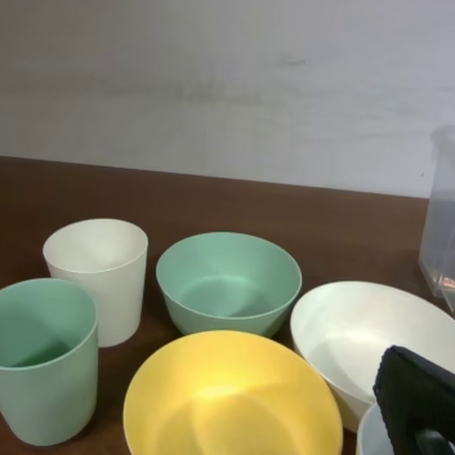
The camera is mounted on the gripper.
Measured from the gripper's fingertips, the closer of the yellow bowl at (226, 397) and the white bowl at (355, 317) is the yellow bowl.
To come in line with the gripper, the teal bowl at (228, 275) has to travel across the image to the left.
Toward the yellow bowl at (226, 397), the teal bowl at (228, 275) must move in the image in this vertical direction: down.
